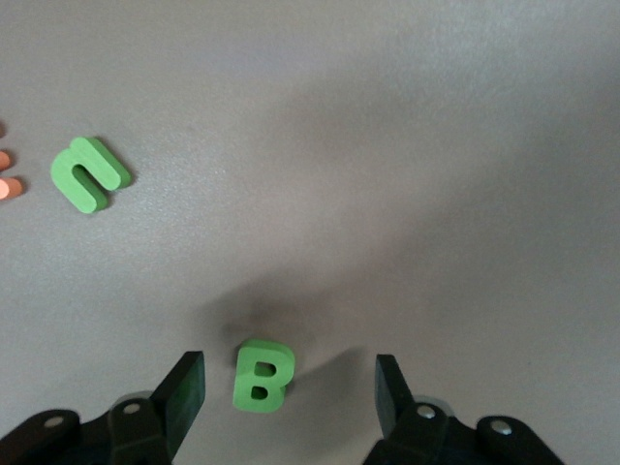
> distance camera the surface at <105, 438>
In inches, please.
4.2 inches.
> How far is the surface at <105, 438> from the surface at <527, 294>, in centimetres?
I'd say 16.8 centimetres.
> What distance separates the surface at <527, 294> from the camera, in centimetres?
Close to 16.4 centimetres.
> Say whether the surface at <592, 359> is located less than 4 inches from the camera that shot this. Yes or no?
No
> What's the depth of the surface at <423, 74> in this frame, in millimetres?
The surface at <423, 74> sits about 146 millimetres away.
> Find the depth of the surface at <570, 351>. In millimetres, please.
Looks like 170 millimetres.
